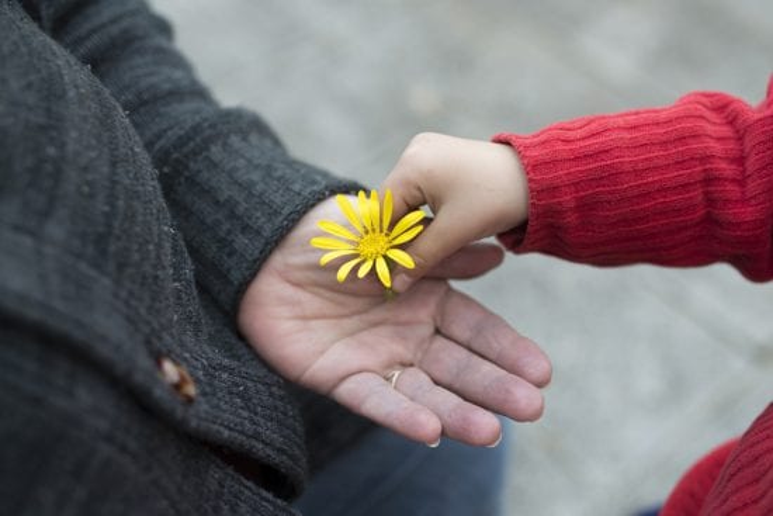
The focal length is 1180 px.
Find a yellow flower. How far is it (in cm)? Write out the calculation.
Position in the image: (368, 236)
Opposite edges: (312, 245), (423, 227)
Apparent span = sqrt((423 - 312)^2 + (245 - 227)^2) = 112 px
Actual span: about 5.8 cm
Depth = focal length * actual span / apparent span = 1180 * 5.8 / 112 = 61.1 cm
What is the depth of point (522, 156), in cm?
58.8
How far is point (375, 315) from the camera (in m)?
0.633
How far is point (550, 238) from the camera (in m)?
0.611
